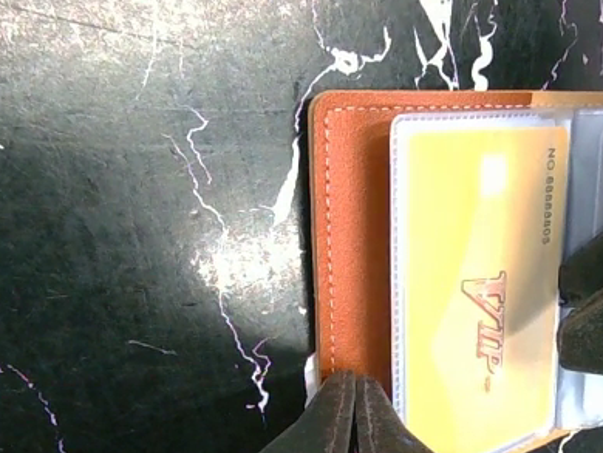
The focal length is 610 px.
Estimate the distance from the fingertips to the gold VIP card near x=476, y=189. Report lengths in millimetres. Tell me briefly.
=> About 57 millimeters.
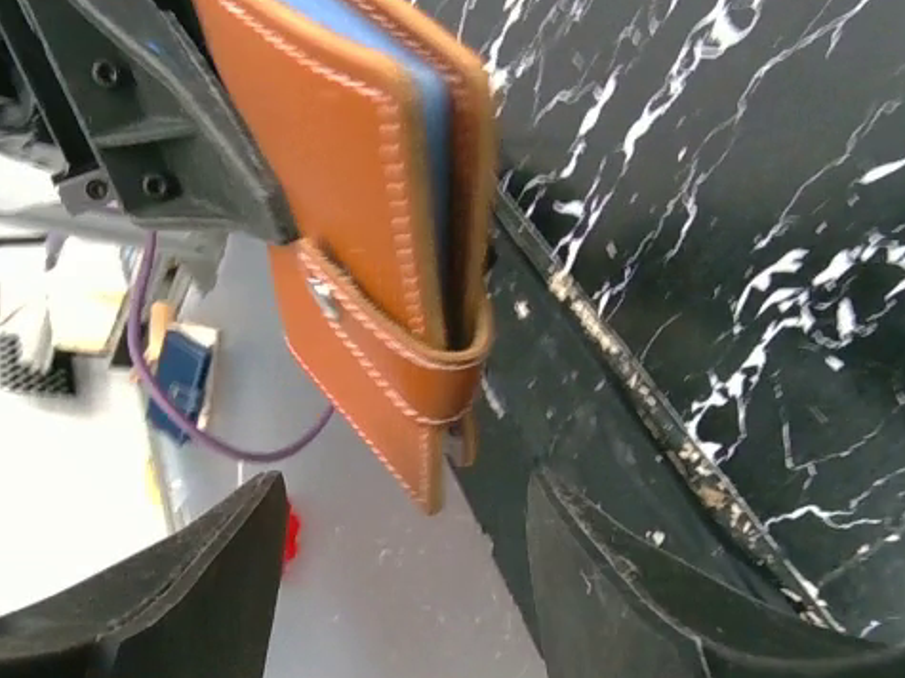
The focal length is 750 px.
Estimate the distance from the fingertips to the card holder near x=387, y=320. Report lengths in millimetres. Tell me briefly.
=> About 39 millimeters.
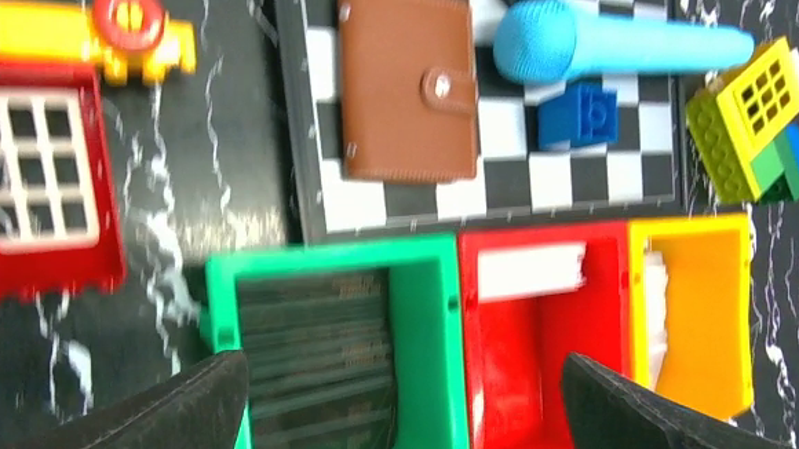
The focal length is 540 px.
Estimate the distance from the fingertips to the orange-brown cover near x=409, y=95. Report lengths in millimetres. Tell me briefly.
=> About 198 millimeters.
